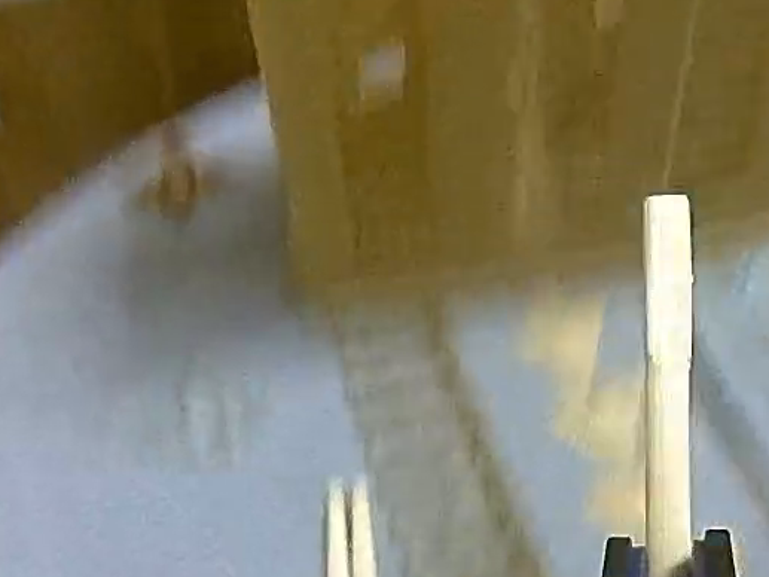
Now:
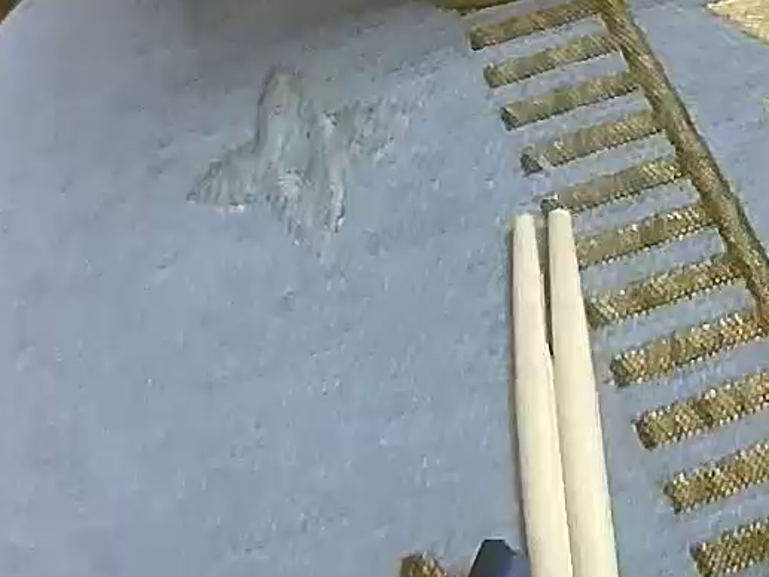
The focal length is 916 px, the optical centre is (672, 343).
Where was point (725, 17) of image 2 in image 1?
[519, 333]
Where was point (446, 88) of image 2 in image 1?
[315, 386]
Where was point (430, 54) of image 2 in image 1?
[307, 351]
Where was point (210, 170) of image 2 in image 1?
[144, 427]
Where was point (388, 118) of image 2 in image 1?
[273, 404]
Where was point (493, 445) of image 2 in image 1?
out of view
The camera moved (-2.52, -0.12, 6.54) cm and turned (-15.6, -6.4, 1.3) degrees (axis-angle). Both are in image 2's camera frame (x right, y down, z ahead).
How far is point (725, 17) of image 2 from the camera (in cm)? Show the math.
Same point in image 1: (519, 333)
Lens distortion: too large to triangulate
Depth: about 17.2 cm
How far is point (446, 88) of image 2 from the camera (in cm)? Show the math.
Same point in image 1: (315, 386)
Lens distortion: too large to triangulate
Depth: about 16.4 cm
